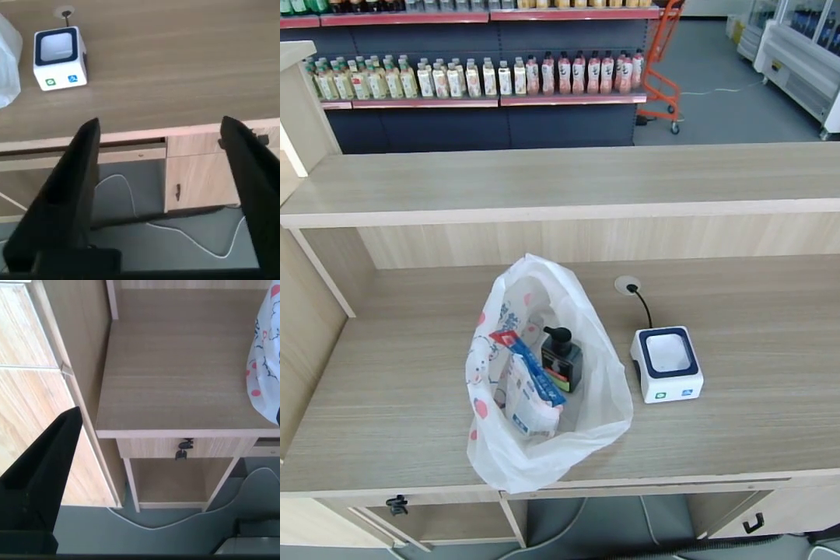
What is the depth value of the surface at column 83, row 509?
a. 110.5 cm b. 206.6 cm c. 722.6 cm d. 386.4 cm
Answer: a
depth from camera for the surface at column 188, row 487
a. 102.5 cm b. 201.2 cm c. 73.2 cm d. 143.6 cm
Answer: a
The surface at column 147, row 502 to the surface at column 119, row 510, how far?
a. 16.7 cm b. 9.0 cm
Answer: a
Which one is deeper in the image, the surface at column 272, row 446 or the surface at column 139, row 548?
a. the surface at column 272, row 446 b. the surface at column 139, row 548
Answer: b
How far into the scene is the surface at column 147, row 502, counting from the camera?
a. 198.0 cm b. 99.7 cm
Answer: b
